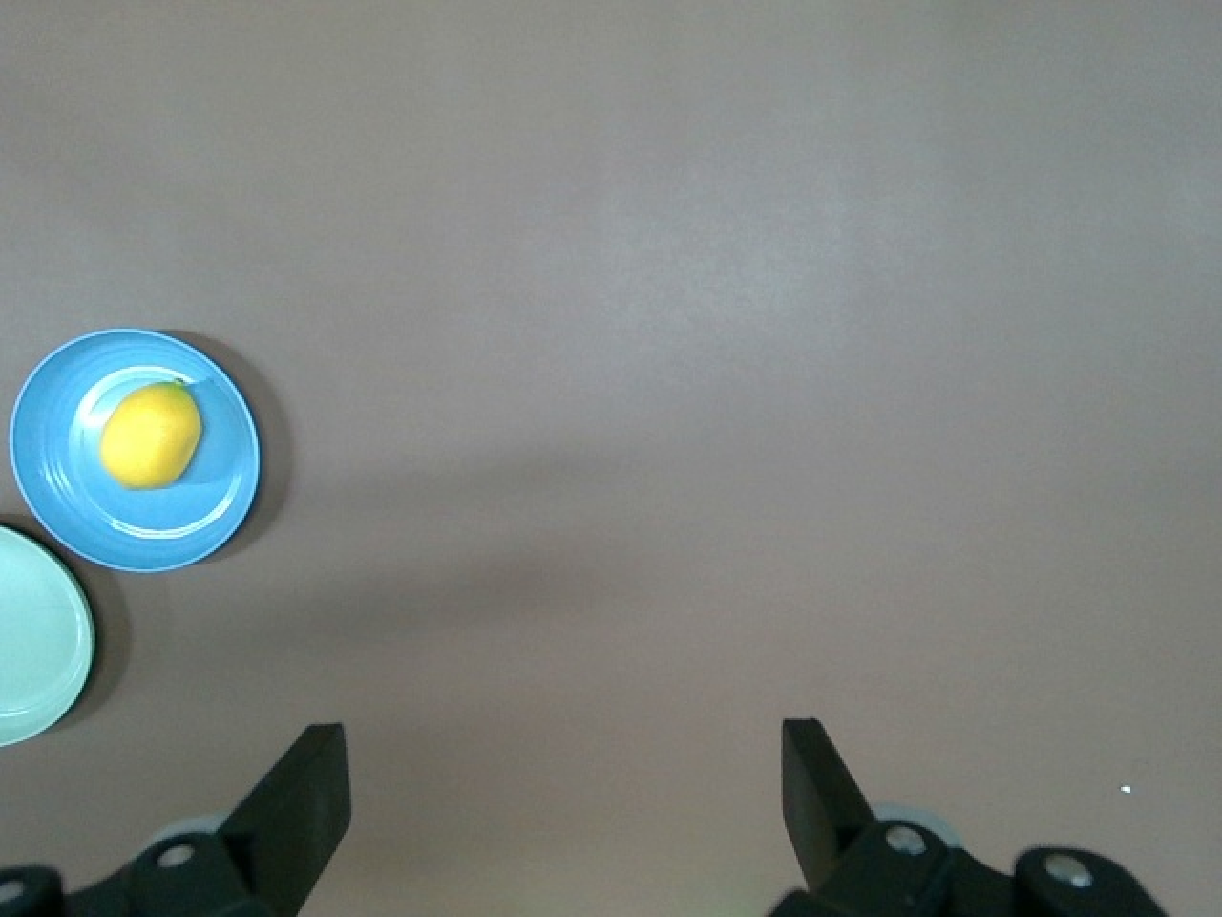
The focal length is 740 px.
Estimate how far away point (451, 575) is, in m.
0.629
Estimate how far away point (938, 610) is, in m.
0.635
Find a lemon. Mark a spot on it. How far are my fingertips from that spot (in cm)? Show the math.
Where the fingertips would meet: at (566, 730), depth ≈ 16.4 cm
Lemon: at (149, 434), depth ≈ 55.2 cm
Ahead = object depth - fingertip depth = 55.2 - 16.4 = 38.8 cm
Right of the fingertips ≈ -34.0 cm
Down from the fingertips ≈ -8.0 cm
Distance = sqrt(ahead^2 + right^2 + down^2) = sqrt(38.8^2 + (-34.0)^2 + (-8.0)^2) = 52.2 cm
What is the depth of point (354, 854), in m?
0.662
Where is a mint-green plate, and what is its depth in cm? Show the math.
Pixel: (44, 610)
Opposite edges: (46, 551), (46, 728)
Size in the image = 728 - 551 = 177 px
Physical size ≈ 15.3 cm
Depth = focal length * physical size / size in the image = 740 * 15.3 / 177 = 64.0 cm
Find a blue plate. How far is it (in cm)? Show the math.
Pixel: (167, 526)
Opposite edges: (44, 360), (224, 539)
Size in the image = sqrt((224 - 44)^2 + (539 - 360)^2) = 254 px
Physical size ≈ 19.6 cm
Depth = focal length * physical size / size in the image = 740 * 19.6 / 254 = 57.1 cm
